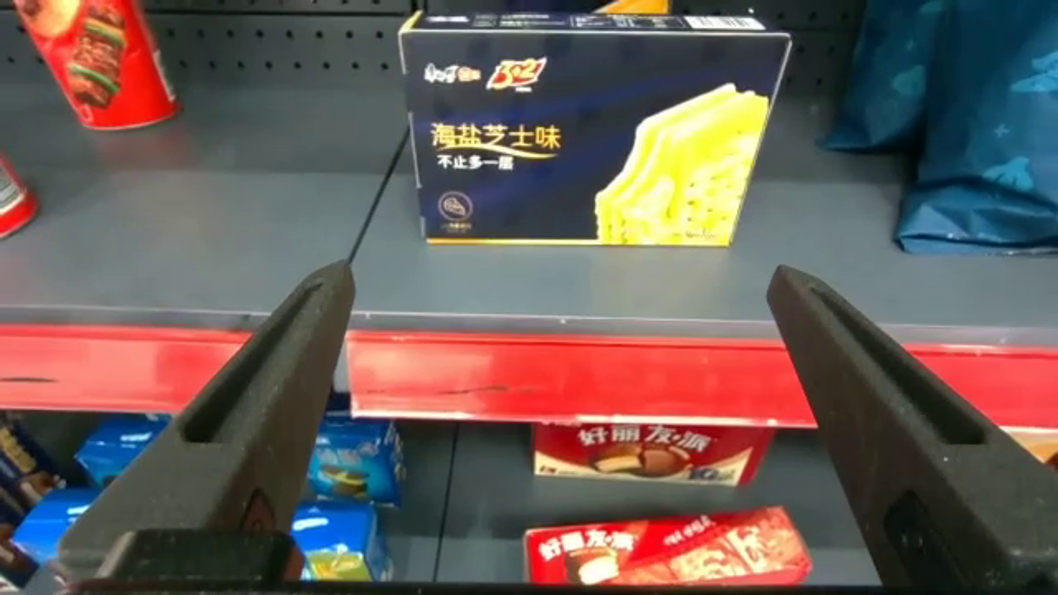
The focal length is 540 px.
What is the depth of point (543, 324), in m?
0.25
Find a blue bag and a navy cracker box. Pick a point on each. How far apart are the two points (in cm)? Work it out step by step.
Blue bag: pixel (979, 207), depth ≈ 27.8 cm
Navy cracker box: pixel (589, 114), depth ≈ 24.6 cm
Gap across the image ≈ 21.2 cm
Depth gap = 27.8 - 24.6 = 3.2 cm
Total distance = sqrt(gap across the image^2 + depth gap^2) = sqrt(21.2^2 + 3.2^2) = 21.4 cm
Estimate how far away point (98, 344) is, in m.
0.25
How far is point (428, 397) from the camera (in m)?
0.25
